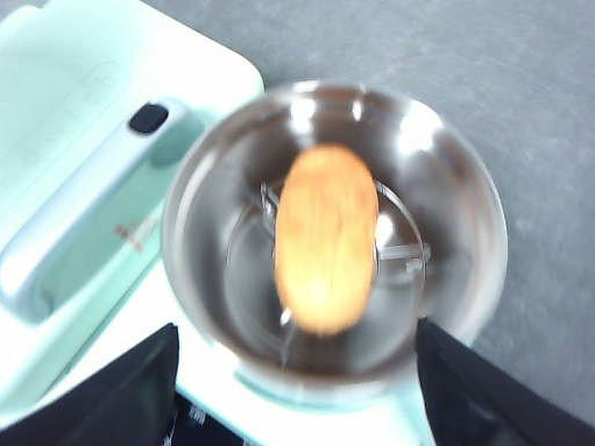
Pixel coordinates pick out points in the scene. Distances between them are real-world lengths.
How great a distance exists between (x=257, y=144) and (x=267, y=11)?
0.252 metres

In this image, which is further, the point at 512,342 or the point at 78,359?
the point at 512,342

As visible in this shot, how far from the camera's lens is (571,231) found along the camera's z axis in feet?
1.287

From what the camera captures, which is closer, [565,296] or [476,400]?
[476,400]

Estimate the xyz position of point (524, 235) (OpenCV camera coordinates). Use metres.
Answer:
(0.168, 0.009, 0.390)

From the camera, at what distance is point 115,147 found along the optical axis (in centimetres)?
26.7

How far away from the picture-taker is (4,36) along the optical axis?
351mm

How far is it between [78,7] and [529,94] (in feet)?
1.160

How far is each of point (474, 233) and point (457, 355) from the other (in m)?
0.157

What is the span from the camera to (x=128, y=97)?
322 mm

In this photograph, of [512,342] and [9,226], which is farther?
[512,342]

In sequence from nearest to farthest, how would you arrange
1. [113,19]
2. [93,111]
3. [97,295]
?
1. [97,295]
2. [93,111]
3. [113,19]

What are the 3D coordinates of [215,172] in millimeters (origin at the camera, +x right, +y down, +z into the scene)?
(-39, -24, 254)

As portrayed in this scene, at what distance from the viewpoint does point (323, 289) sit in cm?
23.8

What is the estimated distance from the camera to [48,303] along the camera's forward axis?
27.1 cm

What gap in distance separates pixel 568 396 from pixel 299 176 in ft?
0.779

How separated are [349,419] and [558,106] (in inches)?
12.34

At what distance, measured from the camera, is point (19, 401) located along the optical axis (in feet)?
0.902

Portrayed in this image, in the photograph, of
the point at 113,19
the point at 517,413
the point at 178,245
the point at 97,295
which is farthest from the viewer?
the point at 113,19

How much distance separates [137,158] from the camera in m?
0.268

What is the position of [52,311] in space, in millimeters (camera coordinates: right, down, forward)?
(-126, 46, 273)

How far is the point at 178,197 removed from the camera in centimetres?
23.9

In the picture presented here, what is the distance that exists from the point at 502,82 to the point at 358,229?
0.273m
